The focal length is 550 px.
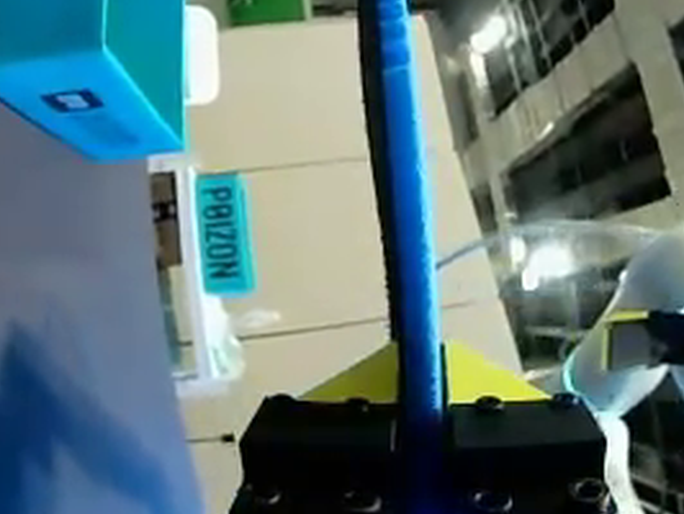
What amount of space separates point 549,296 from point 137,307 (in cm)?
770.5

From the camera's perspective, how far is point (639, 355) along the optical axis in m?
0.22

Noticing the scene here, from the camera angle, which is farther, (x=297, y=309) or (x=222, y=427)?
(x=297, y=309)

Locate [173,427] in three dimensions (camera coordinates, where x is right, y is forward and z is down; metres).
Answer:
(-0.314, 0.943, 0.325)

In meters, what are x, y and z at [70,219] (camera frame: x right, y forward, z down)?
(-0.338, 0.618, -0.030)

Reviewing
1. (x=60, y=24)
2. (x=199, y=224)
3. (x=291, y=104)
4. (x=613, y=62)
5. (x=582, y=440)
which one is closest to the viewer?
(x=582, y=440)

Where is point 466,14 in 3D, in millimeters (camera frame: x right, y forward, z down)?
(2154, 8692, -4248)

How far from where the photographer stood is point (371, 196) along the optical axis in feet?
8.29

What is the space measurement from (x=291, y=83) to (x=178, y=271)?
1223 millimetres

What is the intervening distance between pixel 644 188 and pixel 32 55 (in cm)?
735.2

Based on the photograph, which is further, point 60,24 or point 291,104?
point 291,104

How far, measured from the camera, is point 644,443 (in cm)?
709.2

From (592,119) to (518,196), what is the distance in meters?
2.00

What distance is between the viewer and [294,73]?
266.9 cm

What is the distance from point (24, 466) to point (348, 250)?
2.08m

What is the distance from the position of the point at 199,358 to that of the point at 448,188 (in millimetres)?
1447

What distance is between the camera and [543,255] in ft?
25.12

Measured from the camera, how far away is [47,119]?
50.7 cm

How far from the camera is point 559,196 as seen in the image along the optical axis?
26.058 ft

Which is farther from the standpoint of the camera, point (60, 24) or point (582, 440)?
point (60, 24)

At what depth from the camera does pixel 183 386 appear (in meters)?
1.76

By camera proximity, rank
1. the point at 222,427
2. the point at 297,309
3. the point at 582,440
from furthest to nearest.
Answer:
the point at 297,309
the point at 222,427
the point at 582,440

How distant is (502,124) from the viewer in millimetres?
8569
